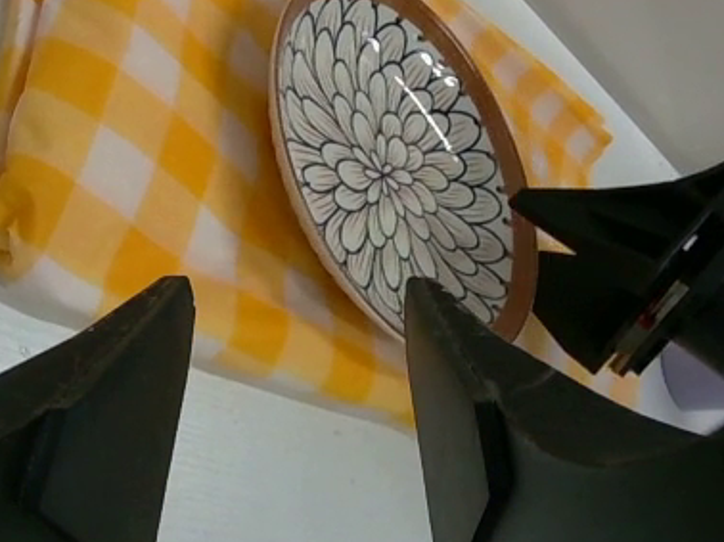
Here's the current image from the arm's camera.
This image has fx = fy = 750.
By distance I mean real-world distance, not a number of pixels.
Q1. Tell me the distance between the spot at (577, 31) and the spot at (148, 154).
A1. About 57.3 cm.

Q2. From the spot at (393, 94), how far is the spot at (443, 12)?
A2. About 10.6 cm.

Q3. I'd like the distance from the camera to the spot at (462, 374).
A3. About 9.7 cm.

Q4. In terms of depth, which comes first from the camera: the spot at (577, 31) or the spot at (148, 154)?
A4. The spot at (148, 154).

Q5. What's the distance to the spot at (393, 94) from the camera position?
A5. About 41.3 cm.

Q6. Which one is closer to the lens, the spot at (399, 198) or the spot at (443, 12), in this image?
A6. The spot at (399, 198).

